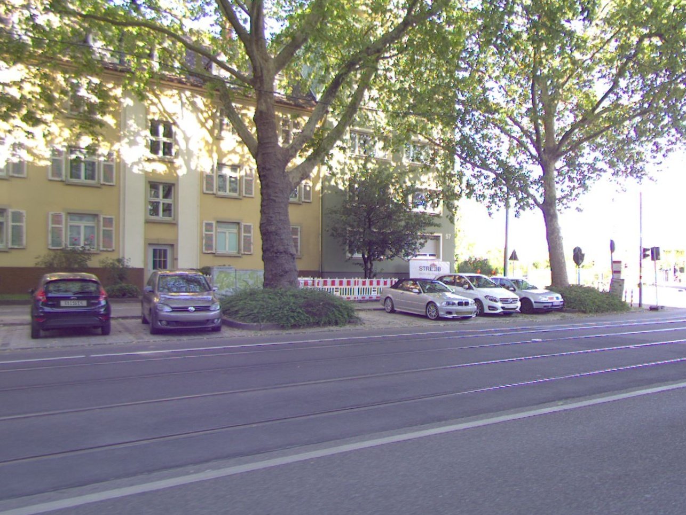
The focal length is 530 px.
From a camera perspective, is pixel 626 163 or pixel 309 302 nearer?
pixel 309 302

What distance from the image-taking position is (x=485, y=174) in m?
22.1

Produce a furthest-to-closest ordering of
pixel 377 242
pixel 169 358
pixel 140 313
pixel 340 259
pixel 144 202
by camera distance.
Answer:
pixel 340 259 → pixel 377 242 → pixel 144 202 → pixel 140 313 → pixel 169 358

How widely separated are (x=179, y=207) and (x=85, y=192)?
411 cm

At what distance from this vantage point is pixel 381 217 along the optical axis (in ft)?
87.2

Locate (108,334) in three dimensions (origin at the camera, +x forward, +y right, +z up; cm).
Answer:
(1302, -566, -181)

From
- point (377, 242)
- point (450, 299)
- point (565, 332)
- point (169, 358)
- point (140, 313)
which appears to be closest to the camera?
point (169, 358)

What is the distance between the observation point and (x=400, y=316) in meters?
18.2

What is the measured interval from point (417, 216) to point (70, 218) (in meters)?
17.2

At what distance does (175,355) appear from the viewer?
30.5 ft

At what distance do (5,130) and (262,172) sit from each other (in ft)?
31.4

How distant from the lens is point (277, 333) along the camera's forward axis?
1338cm

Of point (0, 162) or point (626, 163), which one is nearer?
point (0, 162)

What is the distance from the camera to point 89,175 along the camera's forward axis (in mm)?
25345

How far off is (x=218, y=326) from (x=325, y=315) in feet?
10.1

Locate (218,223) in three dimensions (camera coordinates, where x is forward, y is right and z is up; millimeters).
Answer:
(27846, -6458, 1685)

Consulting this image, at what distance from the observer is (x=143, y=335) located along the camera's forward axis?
1293cm

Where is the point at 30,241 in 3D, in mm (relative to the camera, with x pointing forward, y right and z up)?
(23604, -13518, 654)

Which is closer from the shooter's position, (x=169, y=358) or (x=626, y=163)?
(x=169, y=358)

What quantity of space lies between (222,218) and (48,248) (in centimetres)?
790

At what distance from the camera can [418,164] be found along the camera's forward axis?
91.8ft

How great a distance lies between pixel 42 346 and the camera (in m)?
11.6

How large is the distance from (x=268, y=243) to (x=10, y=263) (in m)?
13.7
